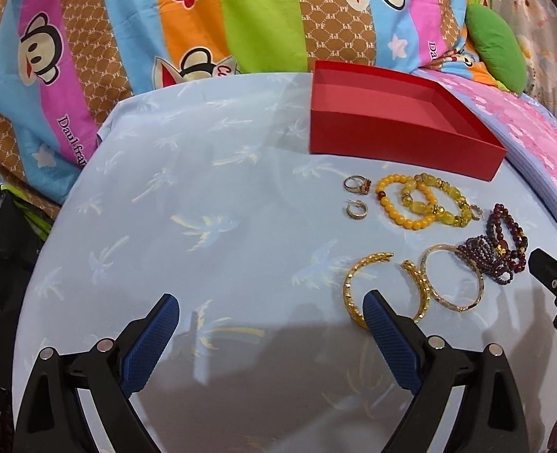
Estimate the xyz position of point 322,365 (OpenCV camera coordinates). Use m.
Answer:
(0.026, 0.079, 0.119)

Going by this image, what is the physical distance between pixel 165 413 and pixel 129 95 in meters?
0.56

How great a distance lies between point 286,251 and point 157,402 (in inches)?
5.37

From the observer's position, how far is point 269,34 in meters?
0.33

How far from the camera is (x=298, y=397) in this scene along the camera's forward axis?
0.353ft

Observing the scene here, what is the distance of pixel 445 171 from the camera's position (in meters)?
0.22

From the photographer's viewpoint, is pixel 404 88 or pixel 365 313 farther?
pixel 404 88

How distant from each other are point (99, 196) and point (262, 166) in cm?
19.5

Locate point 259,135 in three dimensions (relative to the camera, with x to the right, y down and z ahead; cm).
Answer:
(-2.2, -10.9, 27.4)

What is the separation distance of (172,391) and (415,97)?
21.12 inches

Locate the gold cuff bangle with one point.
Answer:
(386, 288)

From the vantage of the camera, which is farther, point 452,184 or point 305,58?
point 305,58

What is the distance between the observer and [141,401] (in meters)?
0.10

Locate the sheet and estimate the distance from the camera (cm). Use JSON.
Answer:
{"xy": [206, 190], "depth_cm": 21.6}

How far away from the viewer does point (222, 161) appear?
0.801 ft

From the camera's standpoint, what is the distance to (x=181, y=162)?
0.815 ft

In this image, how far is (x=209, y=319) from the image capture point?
5.47 inches

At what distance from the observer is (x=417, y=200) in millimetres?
195

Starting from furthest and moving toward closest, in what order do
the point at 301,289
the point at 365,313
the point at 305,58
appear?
the point at 305,58 → the point at 301,289 → the point at 365,313
